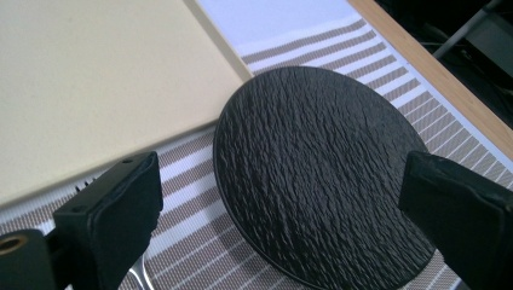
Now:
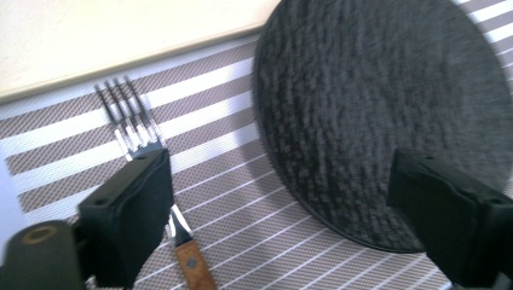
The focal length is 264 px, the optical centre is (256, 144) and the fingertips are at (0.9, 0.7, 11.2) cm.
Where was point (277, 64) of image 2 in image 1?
[233, 147]
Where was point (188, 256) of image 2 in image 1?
out of view
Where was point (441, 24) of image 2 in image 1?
[356, 99]
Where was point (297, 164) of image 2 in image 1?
[262, 229]
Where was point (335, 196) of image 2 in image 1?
[302, 252]
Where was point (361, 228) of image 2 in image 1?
[331, 279]
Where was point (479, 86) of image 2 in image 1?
[399, 140]
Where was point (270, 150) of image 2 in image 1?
[236, 220]
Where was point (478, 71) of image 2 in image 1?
[394, 129]
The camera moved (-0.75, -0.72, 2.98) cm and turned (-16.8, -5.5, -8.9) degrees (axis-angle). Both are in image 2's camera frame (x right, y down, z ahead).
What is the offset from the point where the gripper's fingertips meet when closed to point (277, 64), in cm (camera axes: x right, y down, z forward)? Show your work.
In image 1: (233, 147)
Lens distortion: small
Without the rotation = (233, 147) rotated by (16.8, 5.5, 8.9) degrees = (264, 66)
Disparity in x = 264 - 277 = -13 px
Pixels from centre = 264 - 256 = 8 px
Depth = (focal length * move right - pixels from centre * move ahead) / disparity = (264 * (-0.75) - 8 * 2.98) / (-13) = (-198 - 23.84) / (-13) = -221.84 / (-13) = 17.1 cm
Right of the camera = (x - centre x) * depth / focal length = (277 - 256) * 17.1 / 264 = 1.4 cm
Down from the camera = (y - centre y) * depth / focal length = (64 - 144) * 17.1 / 264 = -5.2 cm
Offset = (right, down, depth) - fingertips = (1.4, -5.2, 17.1) - (0.9, 0.7, 11.2) = (0.5, -5.9, 5.9) cm
Between the fingers? no
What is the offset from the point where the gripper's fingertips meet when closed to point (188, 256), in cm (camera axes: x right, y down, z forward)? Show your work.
In image 1: out of view, so can't triangulate
Depth ~ 15.5 cm
Right of the camera = (x - centre x) * depth / focal length = (188 - 256) * 15.5 / 264 = -4.0 cm
Down from the camera = (y - centre y) * depth / focal length = (256 - 144) * 15.5 / 264 = 6.6 cm
Offset = (right, down, depth) - fingertips = (-4.0, 6.6, 15.5) - (0.9, 0.7, 11.2) = (-4.9, 5.9, 4.3) cm
Between the fingers? no
